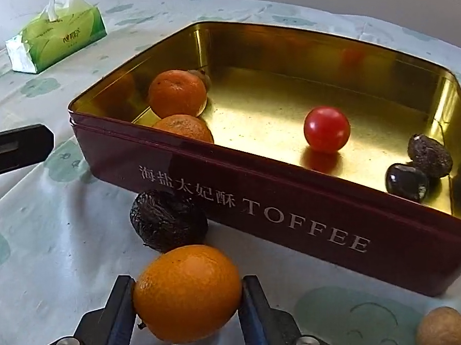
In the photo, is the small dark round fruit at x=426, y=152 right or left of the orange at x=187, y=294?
right

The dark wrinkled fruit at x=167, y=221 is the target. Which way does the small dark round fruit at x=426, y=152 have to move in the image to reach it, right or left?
left

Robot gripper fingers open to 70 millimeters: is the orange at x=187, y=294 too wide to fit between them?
Nope

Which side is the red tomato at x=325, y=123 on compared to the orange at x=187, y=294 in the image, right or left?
right

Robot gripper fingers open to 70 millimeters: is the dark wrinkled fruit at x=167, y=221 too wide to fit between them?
Nope

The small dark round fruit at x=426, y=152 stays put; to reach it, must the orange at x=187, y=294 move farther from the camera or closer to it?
farther

